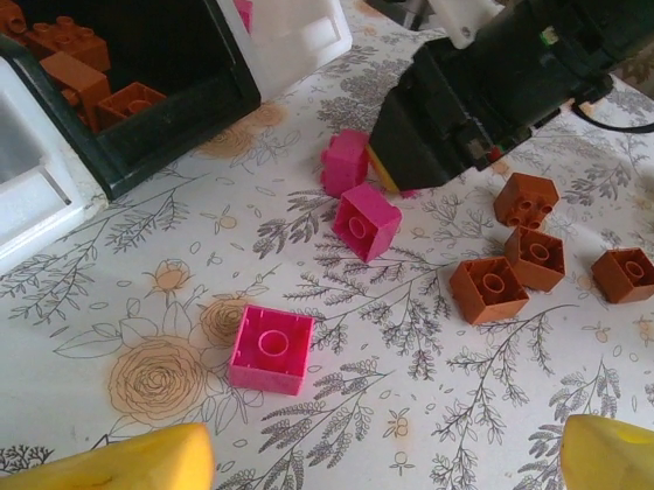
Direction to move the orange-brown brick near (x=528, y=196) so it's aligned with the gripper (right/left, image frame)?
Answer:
left
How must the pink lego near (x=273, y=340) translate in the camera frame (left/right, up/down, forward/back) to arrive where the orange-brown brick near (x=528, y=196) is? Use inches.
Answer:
5.8 to the right, 3.2 up, 4.1 forward
